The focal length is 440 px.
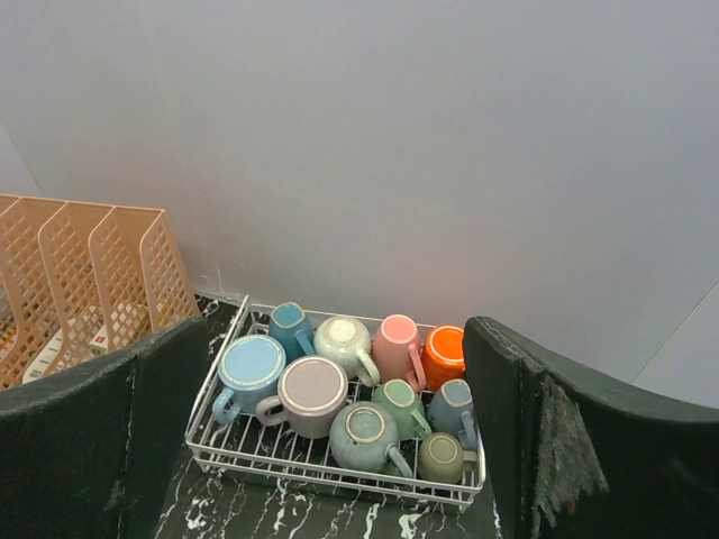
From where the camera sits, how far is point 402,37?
521mm

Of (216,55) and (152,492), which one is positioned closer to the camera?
(152,492)

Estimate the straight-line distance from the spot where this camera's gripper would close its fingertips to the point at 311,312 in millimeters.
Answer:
703

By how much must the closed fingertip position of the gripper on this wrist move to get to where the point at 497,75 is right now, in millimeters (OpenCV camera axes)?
(168, -248, 364)

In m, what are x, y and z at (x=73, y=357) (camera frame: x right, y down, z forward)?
(-0.505, 0.148, 0.771)

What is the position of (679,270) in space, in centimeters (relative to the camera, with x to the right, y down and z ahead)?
(42.7, -0.5, 58.5)

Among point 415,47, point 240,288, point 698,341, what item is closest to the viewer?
point 415,47

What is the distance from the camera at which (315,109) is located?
613mm

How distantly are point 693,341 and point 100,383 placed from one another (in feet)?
2.333

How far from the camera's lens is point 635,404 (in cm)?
7.0

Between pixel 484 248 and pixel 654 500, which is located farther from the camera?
pixel 484 248

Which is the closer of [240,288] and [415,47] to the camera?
[415,47]

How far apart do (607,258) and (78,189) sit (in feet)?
3.187

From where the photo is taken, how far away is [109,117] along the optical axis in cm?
73.9

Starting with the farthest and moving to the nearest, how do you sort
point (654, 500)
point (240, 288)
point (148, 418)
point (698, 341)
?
point (240, 288) > point (698, 341) > point (148, 418) > point (654, 500)

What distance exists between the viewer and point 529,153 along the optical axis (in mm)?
556

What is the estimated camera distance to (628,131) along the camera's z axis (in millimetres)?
501

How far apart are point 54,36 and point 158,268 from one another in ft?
1.267

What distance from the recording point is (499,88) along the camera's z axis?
1.709ft

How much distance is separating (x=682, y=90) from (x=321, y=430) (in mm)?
608

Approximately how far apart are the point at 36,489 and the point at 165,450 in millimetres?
48

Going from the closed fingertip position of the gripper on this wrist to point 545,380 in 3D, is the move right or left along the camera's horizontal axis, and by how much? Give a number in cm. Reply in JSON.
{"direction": "right", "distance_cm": 4.6}

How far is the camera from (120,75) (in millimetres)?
679

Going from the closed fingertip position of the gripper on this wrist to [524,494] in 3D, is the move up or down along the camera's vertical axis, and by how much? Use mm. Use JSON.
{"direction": "down", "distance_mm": 33}

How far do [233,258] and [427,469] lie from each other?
0.529m

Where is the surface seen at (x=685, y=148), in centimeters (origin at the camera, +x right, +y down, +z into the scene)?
(36.5, -14.0, 48.9)

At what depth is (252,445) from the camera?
707 millimetres
